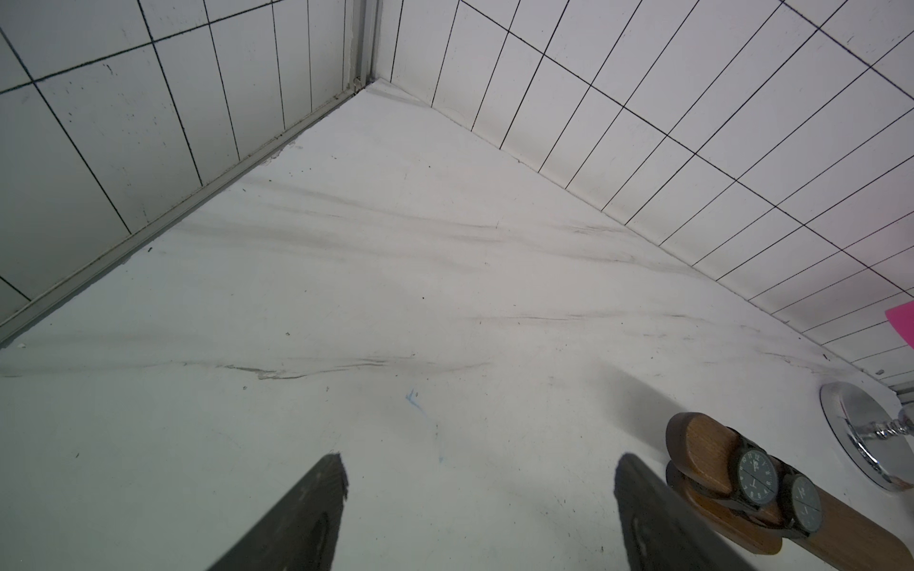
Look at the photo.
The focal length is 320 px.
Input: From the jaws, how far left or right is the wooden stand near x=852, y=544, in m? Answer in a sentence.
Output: The TCP must translate sideways to align with the wooden stand near x=852, y=544, by 0.326 m right.
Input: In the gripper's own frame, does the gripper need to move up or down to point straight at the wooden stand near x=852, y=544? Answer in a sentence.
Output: In the end effector's frame, pointing straight at the wooden stand near x=852, y=544 requires the gripper to move down.
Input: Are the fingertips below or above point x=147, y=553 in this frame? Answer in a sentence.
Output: The fingertips appear above point x=147, y=553 in the frame.
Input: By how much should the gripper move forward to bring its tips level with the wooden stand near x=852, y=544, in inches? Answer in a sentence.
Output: The approach-axis offset between the TCP and the wooden stand near x=852, y=544 is 3.5 in.
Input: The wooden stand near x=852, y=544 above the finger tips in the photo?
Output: No.
